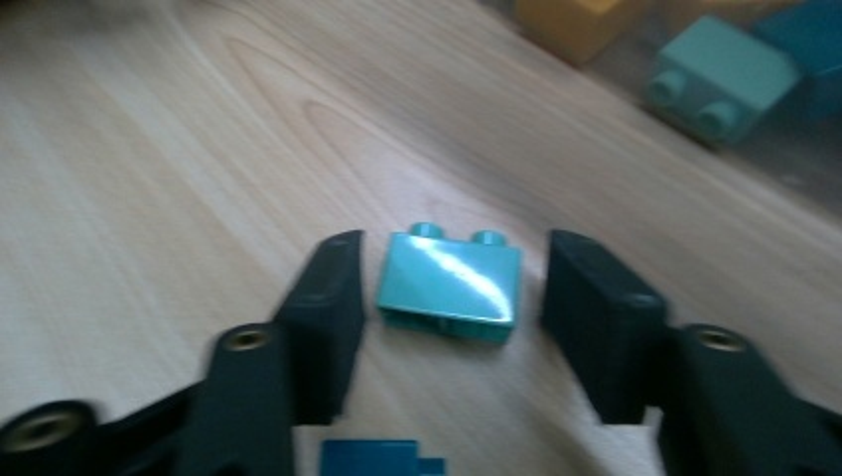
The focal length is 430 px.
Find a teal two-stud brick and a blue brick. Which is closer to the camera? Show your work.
Teal two-stud brick: at (449, 288), depth ≈ 9.7 cm
Blue brick: at (378, 457), depth ≈ 7.3 cm
Compare the depths: 7.3 < 9.7
Answer: blue brick
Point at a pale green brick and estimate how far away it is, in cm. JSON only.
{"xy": [719, 80], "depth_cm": 11.5}
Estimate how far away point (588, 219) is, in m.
0.120
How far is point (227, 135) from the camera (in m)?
0.143
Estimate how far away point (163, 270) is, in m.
0.121
